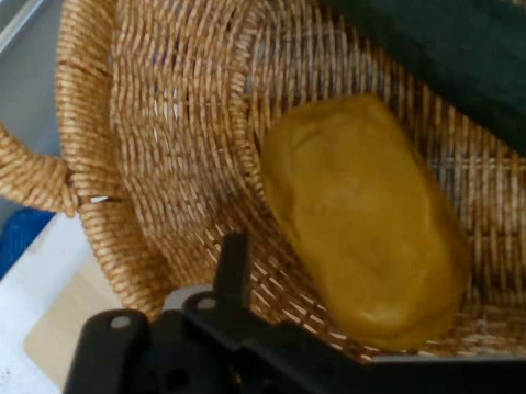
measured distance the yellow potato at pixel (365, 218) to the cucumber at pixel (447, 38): 0.07 metres
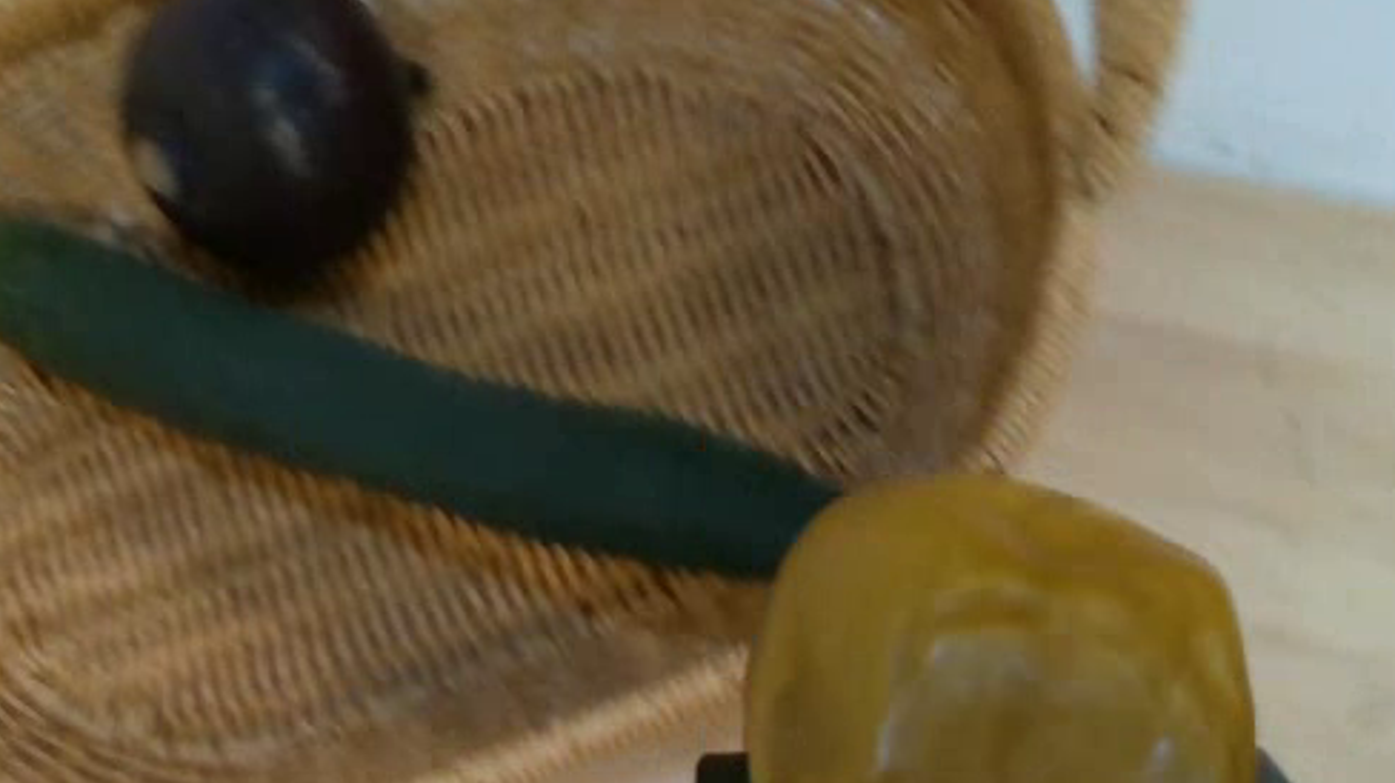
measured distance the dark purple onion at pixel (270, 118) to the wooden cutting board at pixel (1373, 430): 0.28 metres
